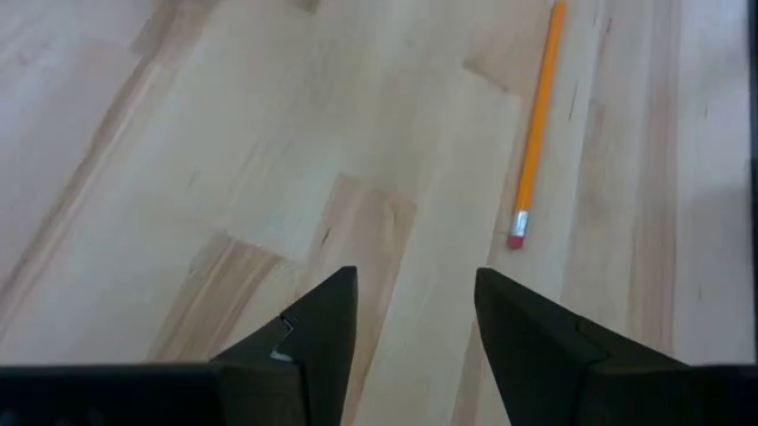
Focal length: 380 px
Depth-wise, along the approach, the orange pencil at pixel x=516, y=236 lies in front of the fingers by 10.4 cm.
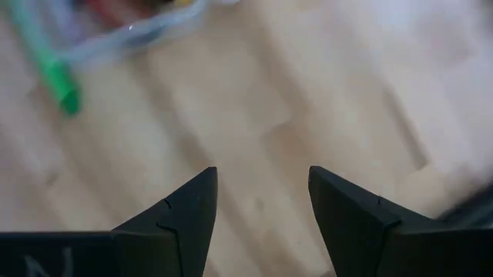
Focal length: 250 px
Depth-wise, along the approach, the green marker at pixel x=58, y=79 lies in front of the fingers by 11.0 cm.
